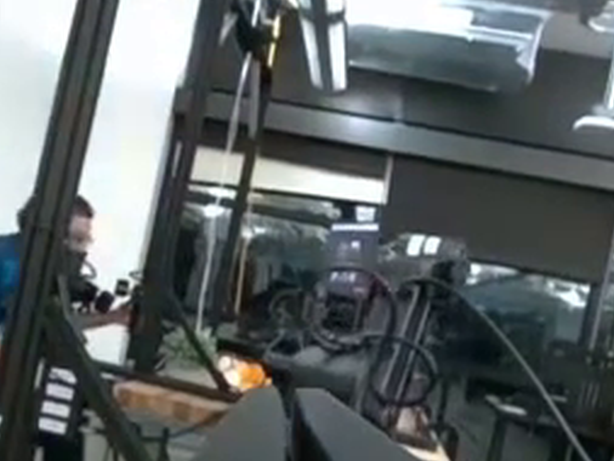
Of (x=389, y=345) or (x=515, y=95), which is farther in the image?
(x=515, y=95)

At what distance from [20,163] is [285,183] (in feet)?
5.381

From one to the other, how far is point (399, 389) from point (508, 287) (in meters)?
4.192

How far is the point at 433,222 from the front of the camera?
4.845 meters

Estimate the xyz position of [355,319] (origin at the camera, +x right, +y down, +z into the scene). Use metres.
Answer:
(0.045, 0.086, 0.773)

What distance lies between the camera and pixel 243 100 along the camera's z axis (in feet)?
11.816

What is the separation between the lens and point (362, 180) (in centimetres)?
491.0

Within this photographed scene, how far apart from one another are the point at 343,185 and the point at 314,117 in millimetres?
457

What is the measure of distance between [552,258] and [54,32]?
3.057m

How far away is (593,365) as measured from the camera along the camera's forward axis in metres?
4.516

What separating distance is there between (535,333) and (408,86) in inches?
64.87

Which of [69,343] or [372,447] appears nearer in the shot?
[372,447]

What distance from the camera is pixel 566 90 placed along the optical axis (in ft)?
16.007

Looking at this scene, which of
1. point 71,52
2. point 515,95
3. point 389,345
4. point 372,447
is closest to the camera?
point 372,447

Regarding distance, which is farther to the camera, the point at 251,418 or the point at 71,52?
the point at 71,52

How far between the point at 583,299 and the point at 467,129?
119.9 cm

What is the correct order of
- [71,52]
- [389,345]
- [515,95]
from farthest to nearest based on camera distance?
[515,95] > [71,52] > [389,345]

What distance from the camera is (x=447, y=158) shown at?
16.012 feet

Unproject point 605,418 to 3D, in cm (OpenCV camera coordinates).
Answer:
(161.4, 102.9, 441.1)

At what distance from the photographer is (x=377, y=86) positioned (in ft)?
16.303

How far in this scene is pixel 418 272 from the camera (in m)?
0.788

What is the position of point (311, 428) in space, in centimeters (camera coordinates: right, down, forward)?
(0.0, 2.3, 9.0)

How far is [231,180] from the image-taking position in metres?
3.878
